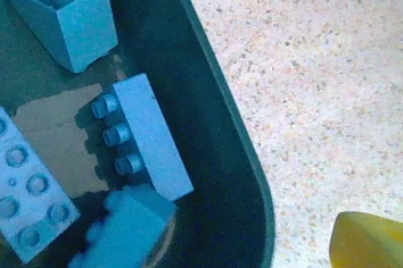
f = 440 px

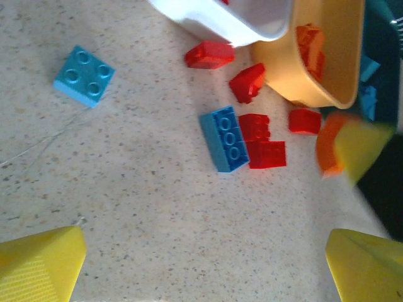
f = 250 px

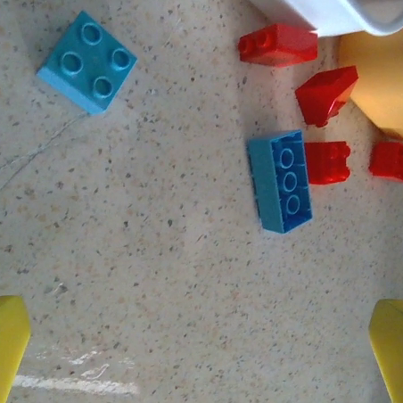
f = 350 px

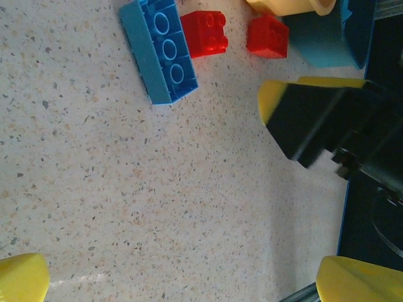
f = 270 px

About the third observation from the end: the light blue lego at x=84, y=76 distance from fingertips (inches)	5.8
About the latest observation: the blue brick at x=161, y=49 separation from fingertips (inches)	5.4
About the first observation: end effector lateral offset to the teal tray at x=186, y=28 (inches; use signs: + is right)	0.4
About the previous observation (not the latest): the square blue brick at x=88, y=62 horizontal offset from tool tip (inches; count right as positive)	-1.9
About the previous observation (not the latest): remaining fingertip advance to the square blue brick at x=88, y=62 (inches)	3.6
